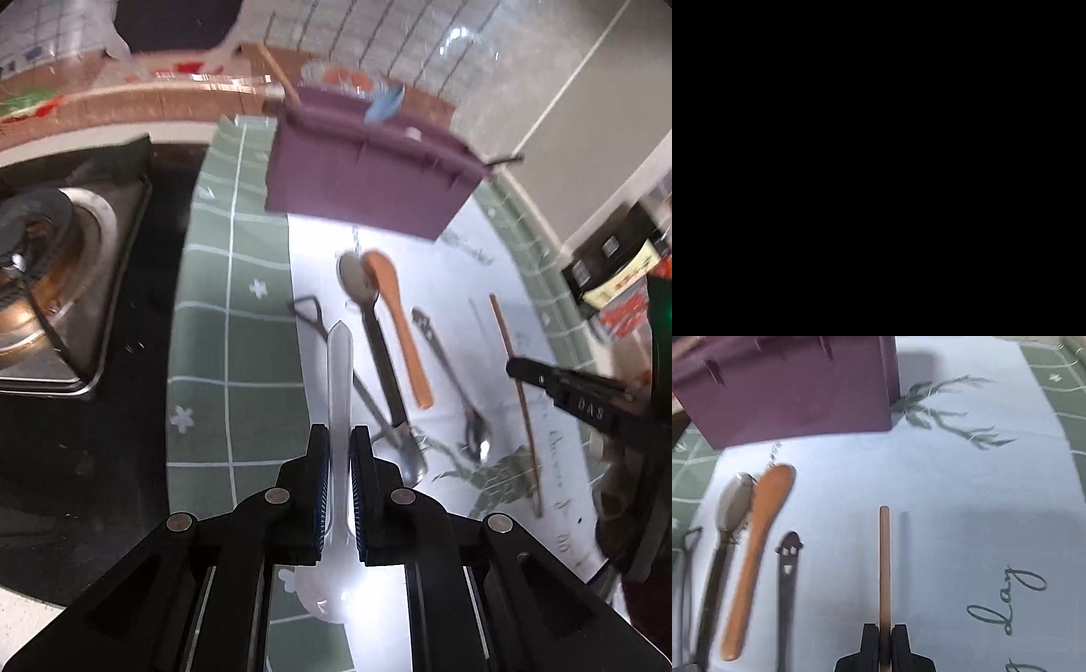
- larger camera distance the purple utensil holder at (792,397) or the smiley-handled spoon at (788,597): The purple utensil holder.
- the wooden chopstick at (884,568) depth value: 13.8 cm.
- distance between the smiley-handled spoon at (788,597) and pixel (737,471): 13.2 cm.
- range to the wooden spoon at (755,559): 16.9 cm.
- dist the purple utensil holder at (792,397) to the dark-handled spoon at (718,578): 13.9 cm.
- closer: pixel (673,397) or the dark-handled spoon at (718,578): The dark-handled spoon at (718,578).
